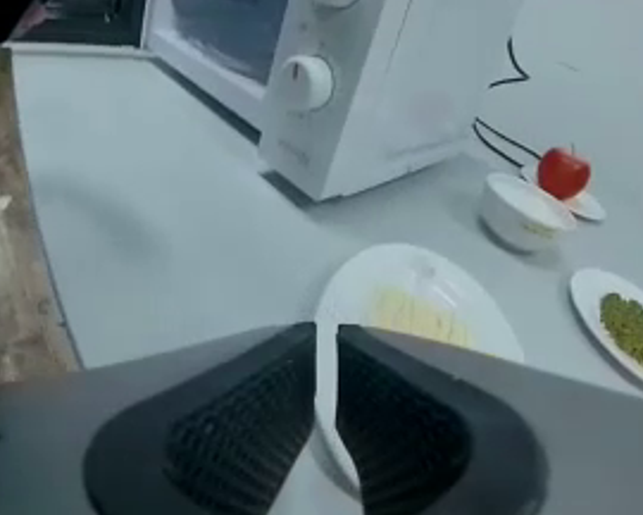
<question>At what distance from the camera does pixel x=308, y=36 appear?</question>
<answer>21.8 cm</answer>
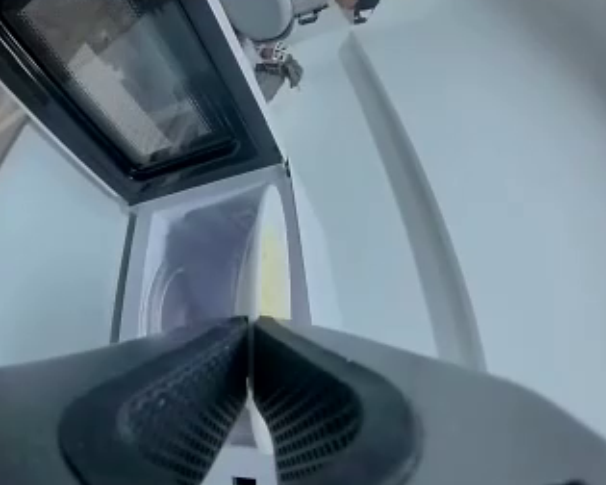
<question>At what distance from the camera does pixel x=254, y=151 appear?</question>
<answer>31.7 cm</answer>
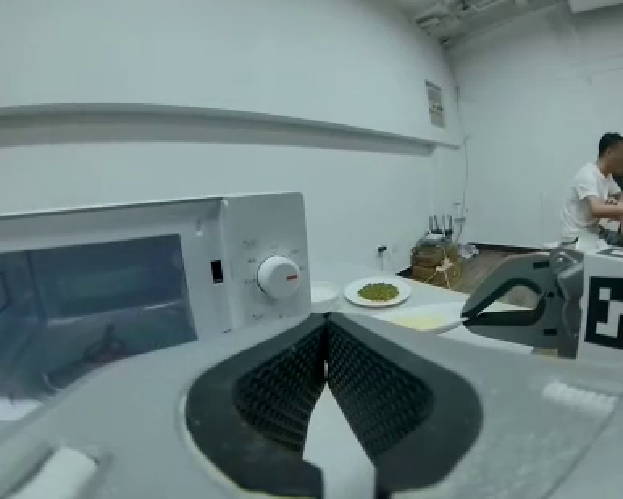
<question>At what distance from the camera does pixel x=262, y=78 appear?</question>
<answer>123.1 cm</answer>
